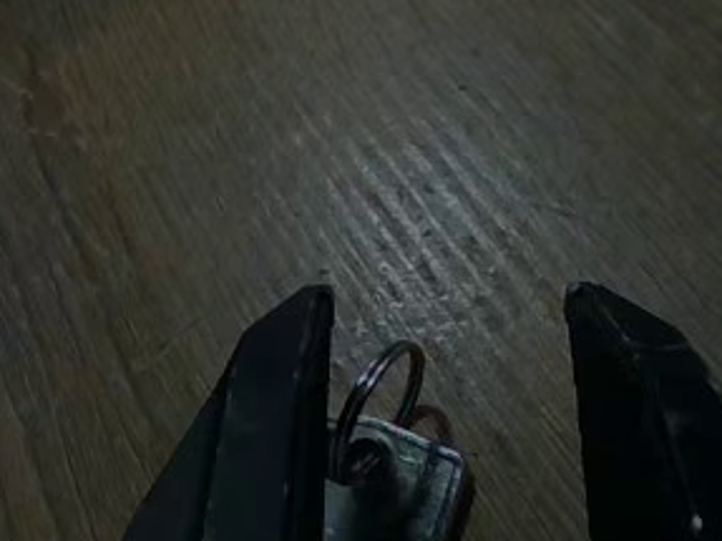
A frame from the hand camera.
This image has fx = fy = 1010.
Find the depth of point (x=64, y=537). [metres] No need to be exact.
0.13m.
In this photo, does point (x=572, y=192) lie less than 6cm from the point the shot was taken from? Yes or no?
No.
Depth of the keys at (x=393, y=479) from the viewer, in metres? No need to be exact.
0.12m.
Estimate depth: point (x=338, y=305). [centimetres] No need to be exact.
14cm.
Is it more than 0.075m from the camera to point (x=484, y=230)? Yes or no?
Yes.
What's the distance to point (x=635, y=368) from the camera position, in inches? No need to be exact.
4in.
